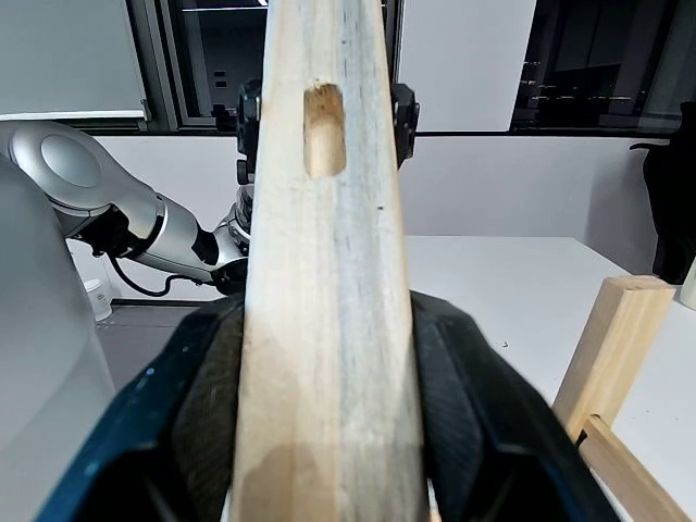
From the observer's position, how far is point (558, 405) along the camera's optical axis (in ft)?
0.760

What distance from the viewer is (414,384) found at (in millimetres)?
73

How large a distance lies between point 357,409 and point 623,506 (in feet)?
0.704

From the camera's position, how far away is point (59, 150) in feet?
0.861

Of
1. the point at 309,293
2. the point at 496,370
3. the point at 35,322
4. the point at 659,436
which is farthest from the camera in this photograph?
the point at 659,436

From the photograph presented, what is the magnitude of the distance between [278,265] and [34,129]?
306mm

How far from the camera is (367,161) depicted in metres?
0.093

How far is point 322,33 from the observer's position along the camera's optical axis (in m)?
0.111

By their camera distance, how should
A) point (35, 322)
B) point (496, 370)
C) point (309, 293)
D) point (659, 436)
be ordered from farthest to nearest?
point (659, 436), point (35, 322), point (309, 293), point (496, 370)

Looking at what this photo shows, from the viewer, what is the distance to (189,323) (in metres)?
0.071

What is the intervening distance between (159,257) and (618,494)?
16.28 inches

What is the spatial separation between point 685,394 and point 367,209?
0.528m

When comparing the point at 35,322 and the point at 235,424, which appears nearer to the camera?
the point at 235,424

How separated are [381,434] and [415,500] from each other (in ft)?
0.045

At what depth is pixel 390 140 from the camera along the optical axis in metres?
0.097

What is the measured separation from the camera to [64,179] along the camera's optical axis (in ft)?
0.858

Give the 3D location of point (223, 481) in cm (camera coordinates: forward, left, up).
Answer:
(6.7, 2.4, -4.1)

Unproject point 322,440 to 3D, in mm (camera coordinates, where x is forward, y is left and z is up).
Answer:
(69, 4, -34)

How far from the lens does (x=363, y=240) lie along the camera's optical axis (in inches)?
3.36

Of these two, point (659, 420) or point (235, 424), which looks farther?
point (659, 420)

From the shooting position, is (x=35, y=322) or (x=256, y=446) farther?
(x=35, y=322)

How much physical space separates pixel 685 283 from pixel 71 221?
0.866m

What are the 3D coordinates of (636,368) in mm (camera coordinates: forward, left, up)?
(206, -184, -55)
